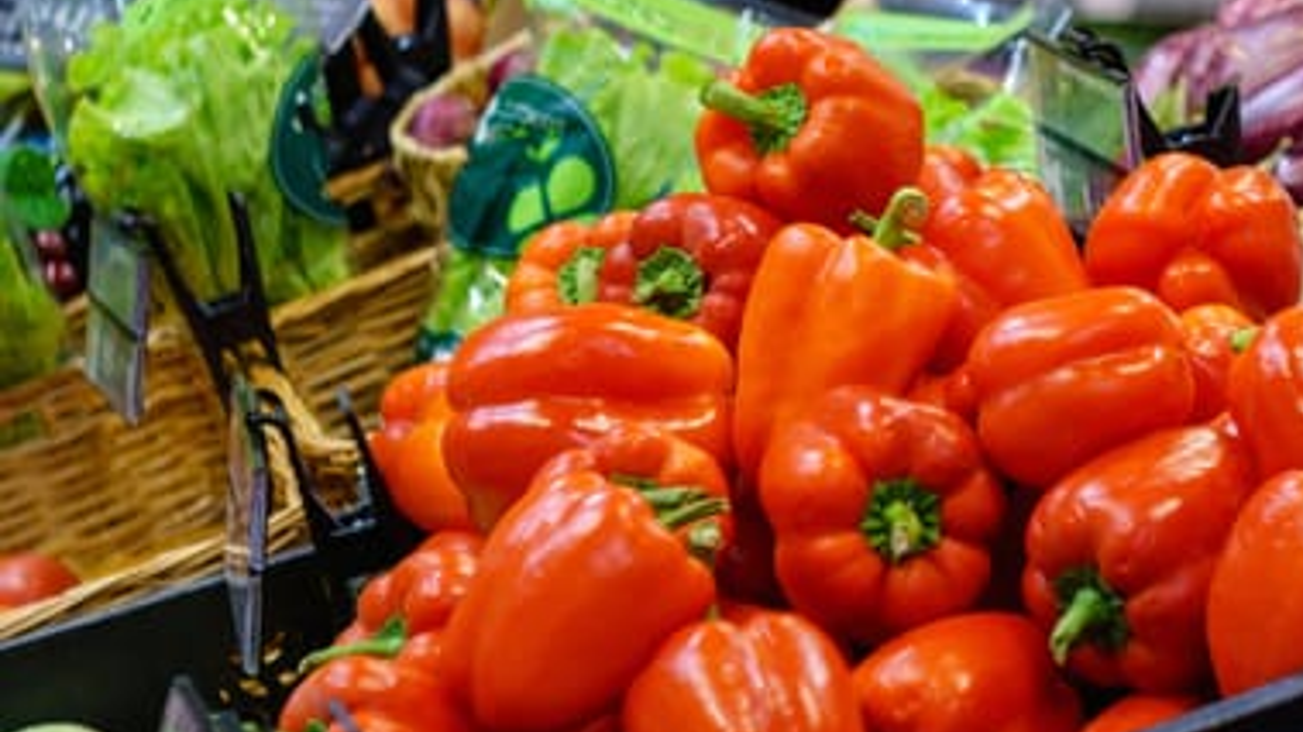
What's the minimum gripper opening that fits around the glossy red pepper near (833, 321)?
a. 13 centimeters
b. 7 centimeters
c. 24 centimeters
=> b.
What's the z-distance of the green produce on shelf near (187, 87) from the camera?
a. 93 centimeters
b. 267 centimeters
c. 158 centimeters
=> c.
how long is the red bell pepper near (575, 599) actually, not in the image
a. 16 centimeters
b. 23 centimeters
c. 11 centimeters
d. 7 centimeters
=> c.
Looking at this picture, how long is the glossy red pepper near (833, 321)?
a. 10 centimeters
b. 3 centimeters
c. 5 centimeters
d. 7 centimeters
=> a.
What's your best estimate of how long the price tag near (245, 520) is?
a. 22 centimeters
b. 39 centimeters
c. 12 centimeters
d. 69 centimeters
=> c.
I'm about to grab the red bell pepper near (575, 599). How wide is it?
a. 11 centimeters
b. 7 centimeters
=> b.
